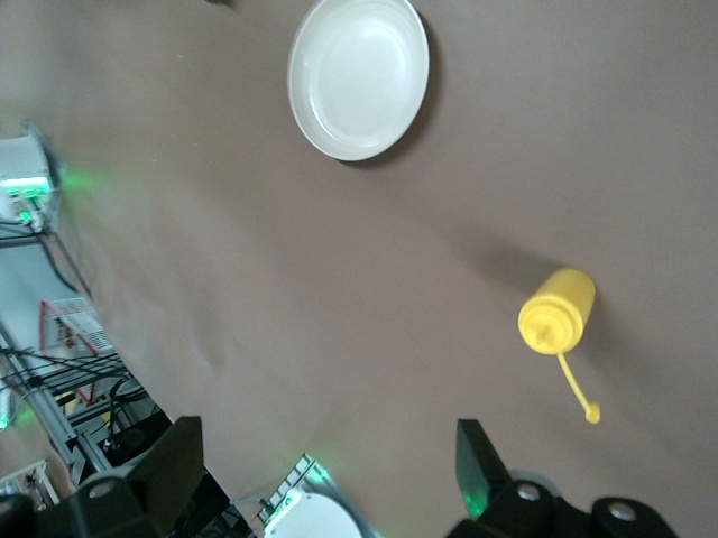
I'm teleoperating. How do I nudge the gripper in its own frame to get to the yellow squeeze bottle at (554, 316)? Roughly is fine.
=> 16 centimeters right, then 1 centimeter up, then 16 centimeters forward
